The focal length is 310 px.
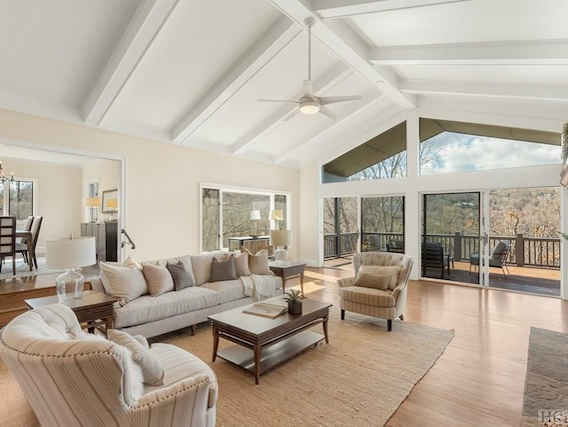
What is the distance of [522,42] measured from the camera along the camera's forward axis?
380cm

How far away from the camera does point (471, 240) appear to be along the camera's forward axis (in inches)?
250

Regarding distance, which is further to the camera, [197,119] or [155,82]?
[197,119]

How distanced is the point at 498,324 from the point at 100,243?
706 cm

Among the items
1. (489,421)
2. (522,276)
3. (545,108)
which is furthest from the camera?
(522,276)

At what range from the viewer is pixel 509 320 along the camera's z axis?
4211 mm

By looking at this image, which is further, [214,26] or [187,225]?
[187,225]

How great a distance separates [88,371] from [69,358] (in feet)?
0.29

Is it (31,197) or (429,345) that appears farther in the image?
(31,197)

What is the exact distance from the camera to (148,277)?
12.2 feet

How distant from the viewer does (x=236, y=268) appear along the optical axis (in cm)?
466

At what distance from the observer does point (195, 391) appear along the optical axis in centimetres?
162

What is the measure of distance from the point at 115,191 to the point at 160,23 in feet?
16.0

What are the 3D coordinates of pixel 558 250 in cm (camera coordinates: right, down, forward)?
(645, 87, 730)

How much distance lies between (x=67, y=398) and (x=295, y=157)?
7.97 m

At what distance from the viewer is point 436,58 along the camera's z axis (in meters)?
4.28

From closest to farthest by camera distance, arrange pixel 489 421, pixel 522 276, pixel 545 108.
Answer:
1. pixel 489 421
2. pixel 545 108
3. pixel 522 276

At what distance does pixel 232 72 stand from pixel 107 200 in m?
4.81

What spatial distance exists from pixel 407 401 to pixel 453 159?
5.54m

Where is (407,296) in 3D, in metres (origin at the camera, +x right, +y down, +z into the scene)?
(2.20, 1.48, 5.54)

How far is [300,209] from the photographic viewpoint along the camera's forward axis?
9.10m

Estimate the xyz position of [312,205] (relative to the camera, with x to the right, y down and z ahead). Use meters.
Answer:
(0.82, -0.23, 8.83)

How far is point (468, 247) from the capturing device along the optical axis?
6.41m
